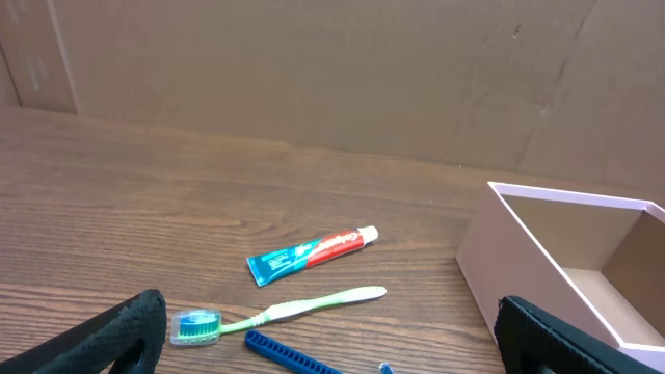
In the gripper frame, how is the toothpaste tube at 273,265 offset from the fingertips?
The TCP reaches the toothpaste tube at 273,265 after a tool-frame translation of 2.3 in left, 5.5 in down and 7.5 in forward.
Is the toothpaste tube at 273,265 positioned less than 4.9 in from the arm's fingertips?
Nope.
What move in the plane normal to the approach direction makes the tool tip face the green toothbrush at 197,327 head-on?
The end effector points straight at the green toothbrush at 197,327 after shifting 4.0 in left and 5.1 in down.
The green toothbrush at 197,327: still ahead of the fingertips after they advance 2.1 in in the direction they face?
Yep.
